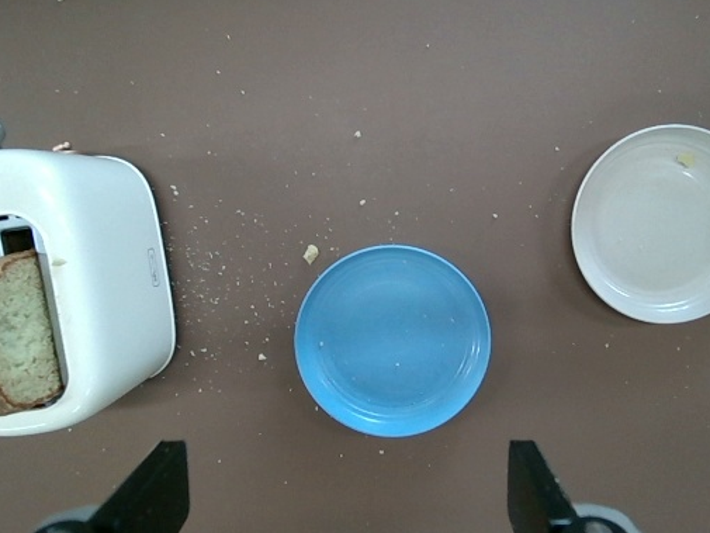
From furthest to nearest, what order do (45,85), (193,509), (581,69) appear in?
(193,509) > (45,85) > (581,69)

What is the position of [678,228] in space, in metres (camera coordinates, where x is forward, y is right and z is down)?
(0.528, 0.326, -0.038)

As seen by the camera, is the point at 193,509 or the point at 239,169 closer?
the point at 239,169

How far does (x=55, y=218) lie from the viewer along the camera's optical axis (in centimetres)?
41.5

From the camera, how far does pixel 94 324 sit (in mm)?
433

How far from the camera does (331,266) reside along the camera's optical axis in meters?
0.545

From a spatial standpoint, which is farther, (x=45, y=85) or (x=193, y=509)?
(x=193, y=509)

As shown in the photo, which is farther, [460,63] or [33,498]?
[33,498]

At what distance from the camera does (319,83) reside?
21.55 inches

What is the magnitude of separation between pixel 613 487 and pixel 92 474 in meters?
0.566

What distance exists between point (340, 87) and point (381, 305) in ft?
0.741

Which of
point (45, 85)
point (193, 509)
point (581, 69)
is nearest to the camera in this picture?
point (581, 69)

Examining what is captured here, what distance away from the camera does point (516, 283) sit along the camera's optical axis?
0.559 metres

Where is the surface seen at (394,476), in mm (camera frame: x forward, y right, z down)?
(593, 43, 226)

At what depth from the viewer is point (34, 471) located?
61.8 centimetres

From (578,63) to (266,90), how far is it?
31.7 cm

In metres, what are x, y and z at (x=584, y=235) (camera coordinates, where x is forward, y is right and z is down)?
(0.539, 0.232, -0.031)

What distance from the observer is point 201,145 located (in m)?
0.562

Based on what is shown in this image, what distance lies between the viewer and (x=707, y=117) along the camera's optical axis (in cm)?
52.6

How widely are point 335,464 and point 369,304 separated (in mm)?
181

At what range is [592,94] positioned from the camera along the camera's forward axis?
53.1cm

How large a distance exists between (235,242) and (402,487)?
31.7 cm

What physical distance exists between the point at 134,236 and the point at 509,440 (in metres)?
0.430
